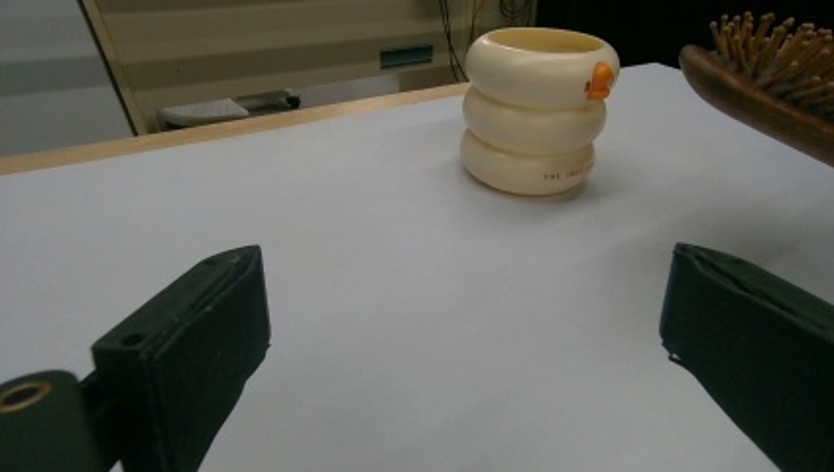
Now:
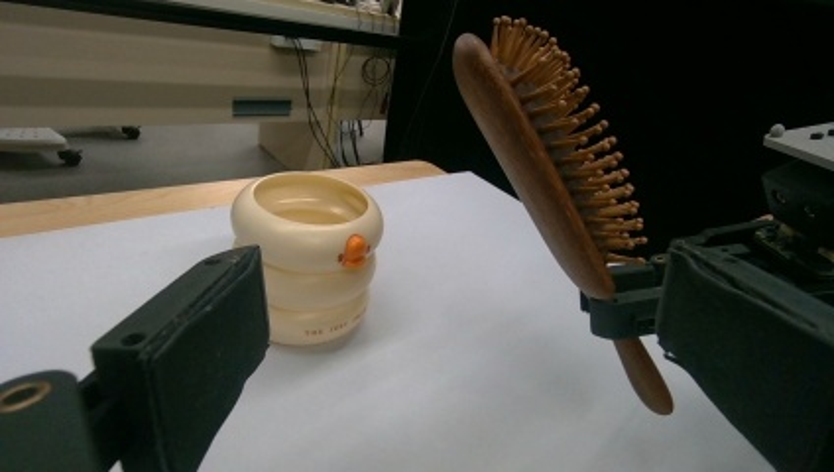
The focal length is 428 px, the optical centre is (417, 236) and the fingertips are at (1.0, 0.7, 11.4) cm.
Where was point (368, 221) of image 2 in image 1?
[609, 54]
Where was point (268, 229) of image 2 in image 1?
[509, 63]
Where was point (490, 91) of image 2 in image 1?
out of view
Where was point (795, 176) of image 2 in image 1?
out of view
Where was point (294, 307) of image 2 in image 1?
[530, 150]
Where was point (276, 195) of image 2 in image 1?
[509, 39]
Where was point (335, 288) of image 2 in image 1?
[575, 128]
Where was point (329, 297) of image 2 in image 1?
[568, 138]
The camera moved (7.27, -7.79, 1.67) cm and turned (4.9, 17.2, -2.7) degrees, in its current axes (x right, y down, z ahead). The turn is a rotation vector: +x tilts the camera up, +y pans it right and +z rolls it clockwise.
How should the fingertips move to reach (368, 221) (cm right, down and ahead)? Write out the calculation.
In image 1: (609, 54)
Lens distortion: small
Corrected for the turn = (609, 54) rotated by (-4.9, -17.2, 2.7) degrees = (472, 114)
Parallax in y = 114 − 221 = -107 px
Pixels from centre = 114 − 236 = -122 px
Depth = (focal length × move down − pixels from centre × move ahead) ÷ parallax = (428 × (-7.79) − (-122) × 1.67) ÷ (-107) = (-3334.12 − (-203.74)) ÷ (-107) = -3130.38 ÷ (-107) = 29.3 cm
Right of the camera = (x − centre x) × depth ÷ focal length = (368 − 417) × 29.3 ÷ 428 = -3.4 cm
Down from the camera = (y − centre y) × depth ÷ focal length = (221 − 236) × 29.3 ÷ 428 = -1.0 cm
Offset = (right, down, depth) − fingertips = (-3.4, -1.0, 29.3) − (1.0, 0.7, 11.4) = (-4.4, -1.7, 17.9) cm
If I closed now, would that point be between the fingertips? no
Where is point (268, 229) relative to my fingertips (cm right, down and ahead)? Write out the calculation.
In image 1: (509, 63)
Lens distortion: small
Corrected for the turn = (509, 63) rotated by (-4.9, -17.2, 2.7) degrees = (385, 109)
Parallax in y = 109 − 229 = -120 px
Pixels from centre = 109 − 236 = -127 px
Depth = (focal length × move down − pixels from centre × move ahead) ÷ parallax = (428 × (-7.79) − (-127) × 1.67) ÷ (-120) = (-3334.12 − (-212.09)) ÷ (-120) = -3122.03 ÷ (-120) = 26.0 cm
Right of the camera = (x − centre x) × depth ÷ focal length = (268 − 417) × 26.0 ÷ 428 = -9.1 cm
Down from the camera = (y − centre y) × depth ÷ focal length = (229 − 236) × 26.0 ÷ 428 = -0.4 cm
Offset = (right, down, depth) − fingertips = (-9.1, -0.4, 26.0) − (1.0, 0.7, 11.4) = (-10.1, -1.1, 14.6) cm
If I closed now, would that point be between the fingertips? no
